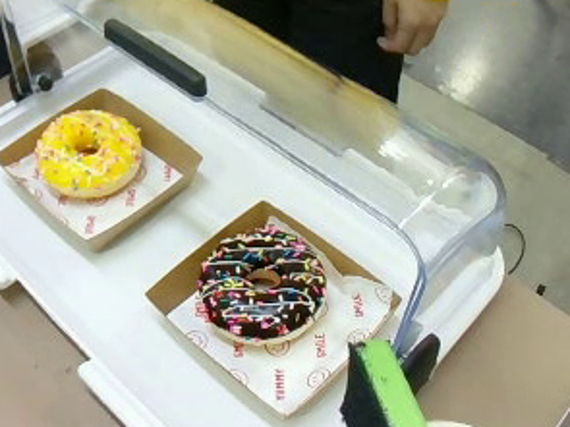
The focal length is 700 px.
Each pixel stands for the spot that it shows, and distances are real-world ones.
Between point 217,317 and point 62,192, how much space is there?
0.606 feet

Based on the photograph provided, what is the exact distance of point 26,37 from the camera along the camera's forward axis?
629 millimetres

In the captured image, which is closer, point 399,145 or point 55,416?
point 399,145

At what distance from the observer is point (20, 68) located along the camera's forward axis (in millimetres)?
616

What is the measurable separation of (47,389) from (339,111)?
28.9 centimetres

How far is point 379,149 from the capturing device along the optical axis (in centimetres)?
40.2

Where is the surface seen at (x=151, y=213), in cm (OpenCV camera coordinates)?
(-11.2, 0.1, 58.5)

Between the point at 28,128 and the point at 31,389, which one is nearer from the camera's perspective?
the point at 31,389

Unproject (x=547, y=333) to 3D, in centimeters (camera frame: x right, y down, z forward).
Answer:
(20.9, 9.8, 52.7)

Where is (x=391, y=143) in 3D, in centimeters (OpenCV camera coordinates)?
(6.3, -4.0, 40.8)

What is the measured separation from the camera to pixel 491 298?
1.791 ft

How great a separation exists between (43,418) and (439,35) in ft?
6.501

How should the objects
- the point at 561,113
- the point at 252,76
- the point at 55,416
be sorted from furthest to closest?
1. the point at 561,113
2. the point at 55,416
3. the point at 252,76

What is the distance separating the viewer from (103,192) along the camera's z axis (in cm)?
57.4

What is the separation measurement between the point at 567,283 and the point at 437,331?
114.7 centimetres

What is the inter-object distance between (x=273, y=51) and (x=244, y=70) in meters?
0.031

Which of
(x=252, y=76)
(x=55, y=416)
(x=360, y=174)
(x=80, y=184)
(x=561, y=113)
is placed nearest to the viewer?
(x=360, y=174)

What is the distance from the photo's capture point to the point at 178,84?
0.410m

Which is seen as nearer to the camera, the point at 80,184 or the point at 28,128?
the point at 80,184

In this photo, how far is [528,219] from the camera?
1.635 m

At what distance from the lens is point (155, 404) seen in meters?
0.473

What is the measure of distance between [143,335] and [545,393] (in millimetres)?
305

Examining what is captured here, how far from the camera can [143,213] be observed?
0.572m
